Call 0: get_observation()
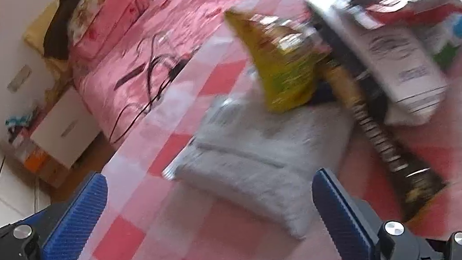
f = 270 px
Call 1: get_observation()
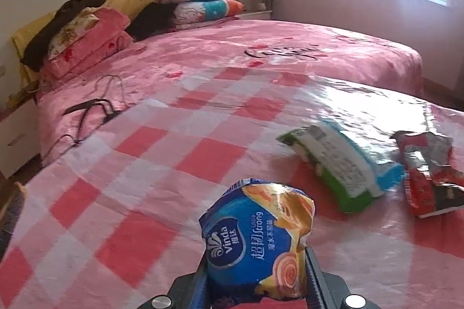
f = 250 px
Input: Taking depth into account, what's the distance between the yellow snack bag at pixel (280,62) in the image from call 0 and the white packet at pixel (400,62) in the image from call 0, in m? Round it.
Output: 0.09 m
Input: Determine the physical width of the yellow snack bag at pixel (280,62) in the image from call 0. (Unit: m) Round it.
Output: I'd estimate 0.05 m.
